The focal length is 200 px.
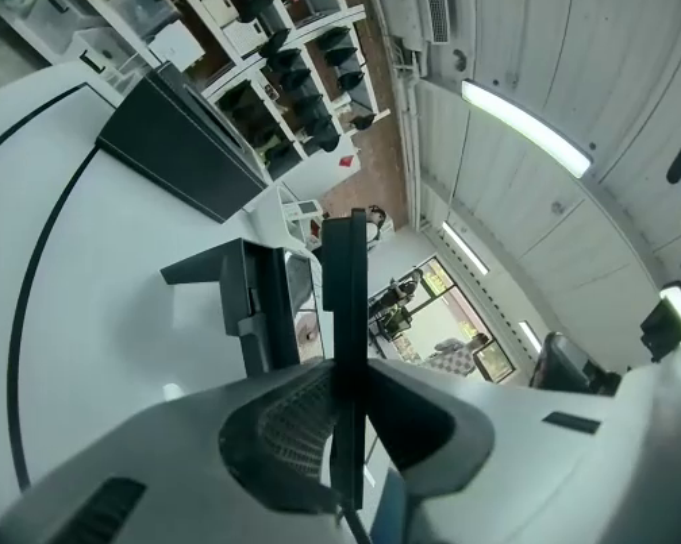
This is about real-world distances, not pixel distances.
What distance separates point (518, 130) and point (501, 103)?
254 mm

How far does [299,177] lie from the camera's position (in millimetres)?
2097

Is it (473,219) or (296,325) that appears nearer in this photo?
(296,325)

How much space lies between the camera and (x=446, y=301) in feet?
15.145

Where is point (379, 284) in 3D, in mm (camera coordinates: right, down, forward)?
(976, 317, 5125)

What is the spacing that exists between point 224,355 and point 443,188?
412.4cm

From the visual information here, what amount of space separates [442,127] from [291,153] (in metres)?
2.210

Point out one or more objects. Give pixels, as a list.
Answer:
- handset [346,301]

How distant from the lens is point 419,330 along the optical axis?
15.410 feet

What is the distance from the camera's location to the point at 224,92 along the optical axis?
3.514ft

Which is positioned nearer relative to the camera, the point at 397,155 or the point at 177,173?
the point at 177,173

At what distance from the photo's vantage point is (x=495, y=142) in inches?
67.60

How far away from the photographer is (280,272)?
0.176 metres

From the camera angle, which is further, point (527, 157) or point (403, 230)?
point (403, 230)

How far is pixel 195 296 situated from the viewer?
193 millimetres

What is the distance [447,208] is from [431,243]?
1.436 meters

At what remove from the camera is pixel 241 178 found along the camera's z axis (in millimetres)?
256

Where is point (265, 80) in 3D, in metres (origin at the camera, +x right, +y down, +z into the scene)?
(-0.633, -1.546, 1.212)
